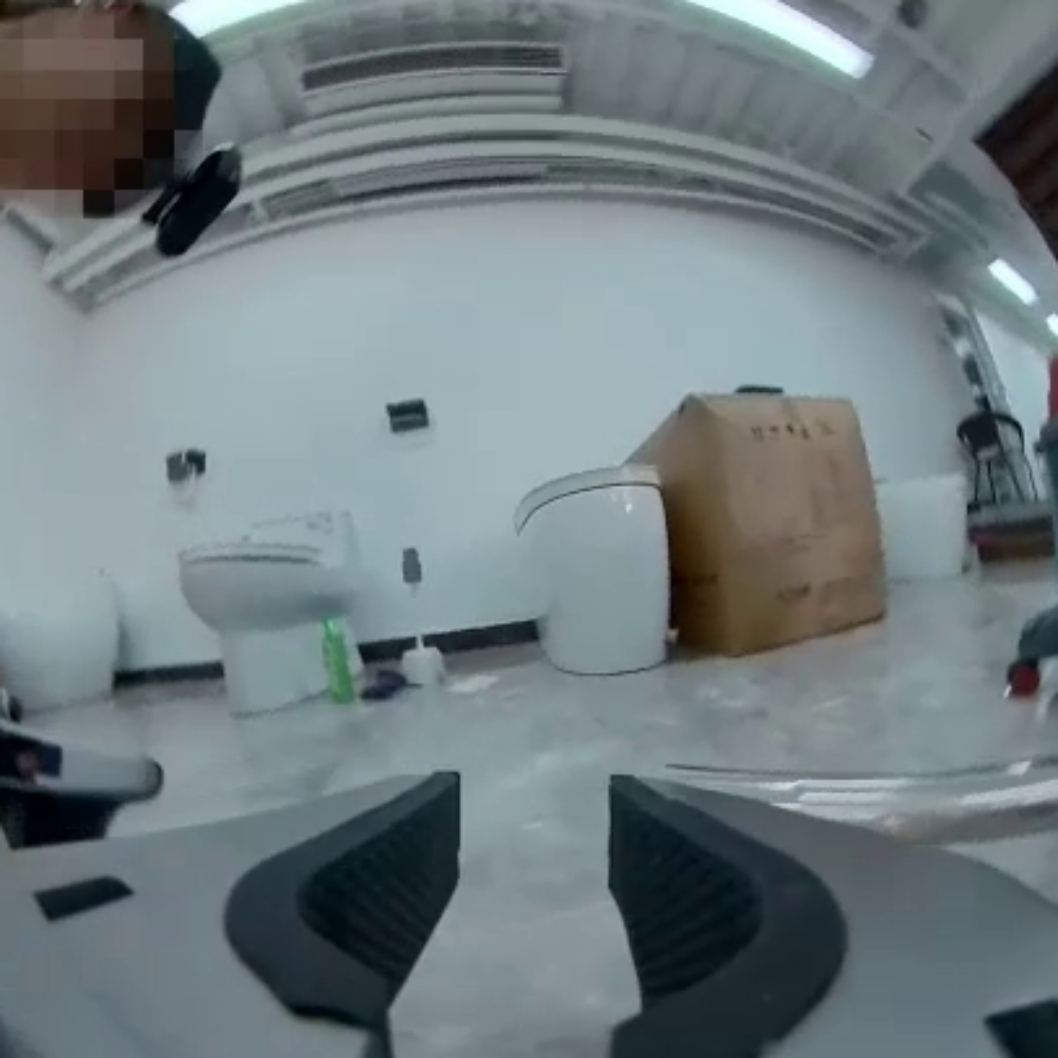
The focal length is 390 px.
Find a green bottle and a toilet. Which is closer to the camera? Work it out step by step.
Green bottle: pixel (339, 666), depth: about 95.9 cm
Toilet: pixel (591, 529), depth: about 86.9 cm
Depths: 86.9 < 95.9
Closer to the camera: toilet
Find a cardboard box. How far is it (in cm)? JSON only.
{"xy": [770, 505], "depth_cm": 86.1}
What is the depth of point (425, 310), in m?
1.69
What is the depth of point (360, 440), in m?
1.64
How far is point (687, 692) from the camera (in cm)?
68.5
